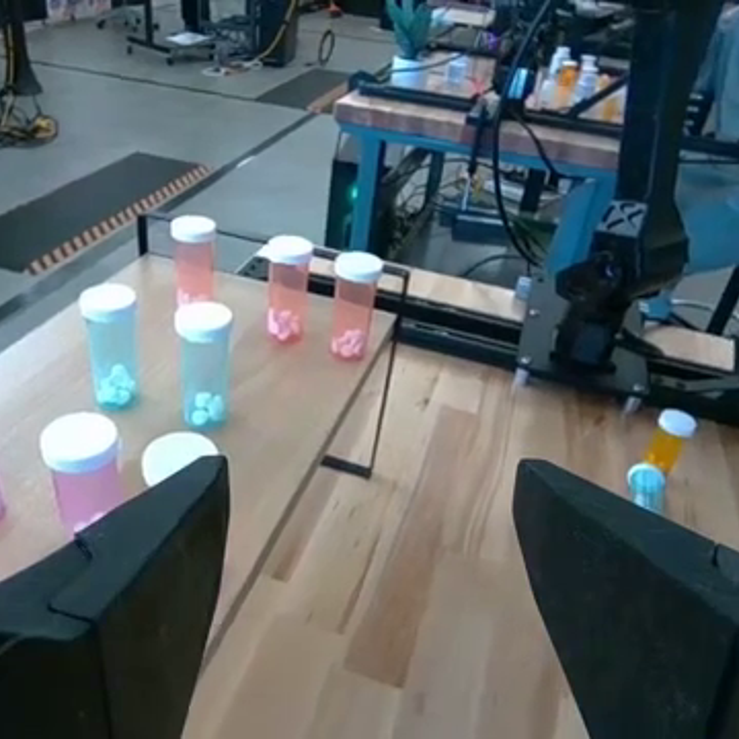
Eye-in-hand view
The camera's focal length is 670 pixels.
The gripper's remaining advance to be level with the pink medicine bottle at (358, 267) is 27.9 cm.
